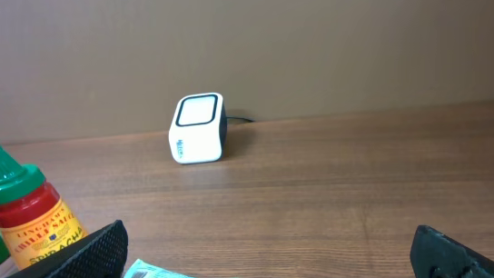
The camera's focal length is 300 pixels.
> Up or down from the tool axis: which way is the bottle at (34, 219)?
down
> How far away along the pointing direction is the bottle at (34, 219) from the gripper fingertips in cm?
10.8
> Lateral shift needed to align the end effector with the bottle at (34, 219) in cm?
left: 18.7
